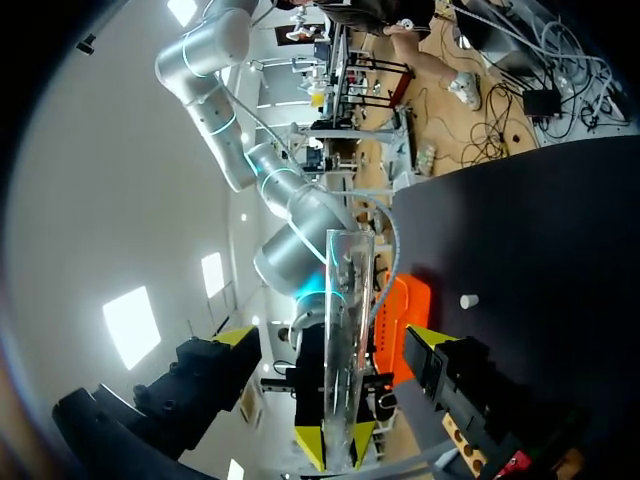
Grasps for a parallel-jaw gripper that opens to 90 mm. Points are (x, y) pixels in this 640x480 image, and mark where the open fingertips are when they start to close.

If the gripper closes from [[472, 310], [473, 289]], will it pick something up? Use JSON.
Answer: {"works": true}

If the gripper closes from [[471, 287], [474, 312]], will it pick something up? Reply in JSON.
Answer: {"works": true}

